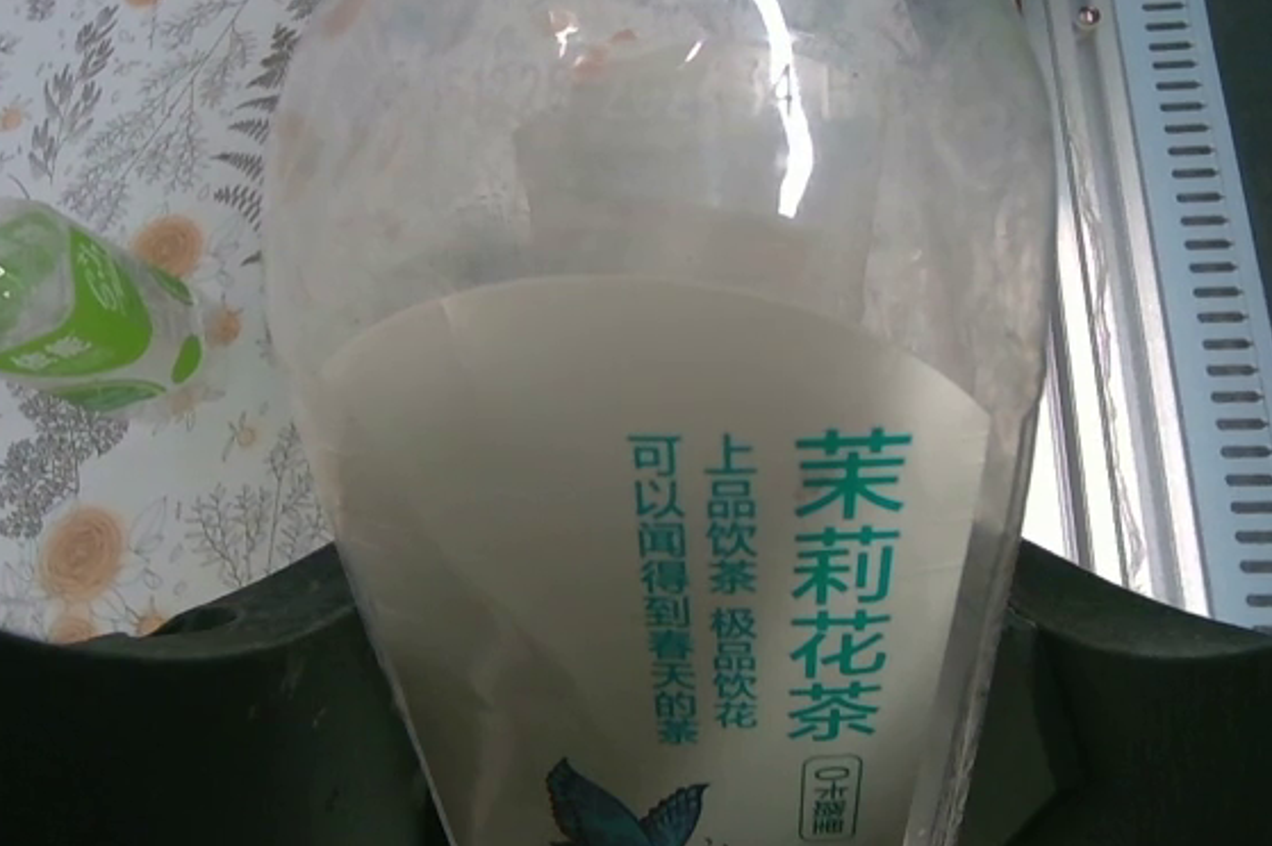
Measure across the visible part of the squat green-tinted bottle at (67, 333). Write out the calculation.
Real size ≈ 6.3 cm
Endpoints: (47, 389), (102, 240)
Apparent size = √((102 - 47)² + (389 - 240)²) = 159 px
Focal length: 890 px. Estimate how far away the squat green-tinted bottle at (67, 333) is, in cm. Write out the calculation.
Distance from the camera = focal length × real size / apparent size = 890 × 6.3 / 159 = 35.3 cm
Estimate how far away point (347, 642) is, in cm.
7.3
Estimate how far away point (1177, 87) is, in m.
0.40
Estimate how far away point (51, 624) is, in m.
0.39
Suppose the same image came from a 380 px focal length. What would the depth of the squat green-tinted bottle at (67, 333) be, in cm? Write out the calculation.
Distance from the camera = focal length × real size / apparent size = 380 × 6.3 / 159 = 15.1 cm
